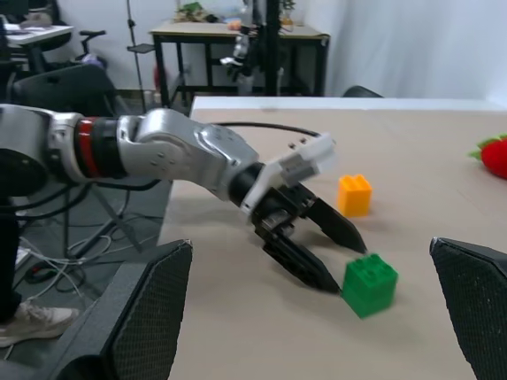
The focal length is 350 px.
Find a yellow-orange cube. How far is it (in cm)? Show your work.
Pixel: (355, 190)
Edge pixels: (355, 176), (355, 216)
Size in the image = 216 - 176 = 40 px
True size ≈ 4.6 cm
Distance = focal length × true size / size in the image = 350 × 4.6 / 40 = 40.2 cm
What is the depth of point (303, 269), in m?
0.296
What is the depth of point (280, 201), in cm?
30.5
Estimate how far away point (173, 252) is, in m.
0.088
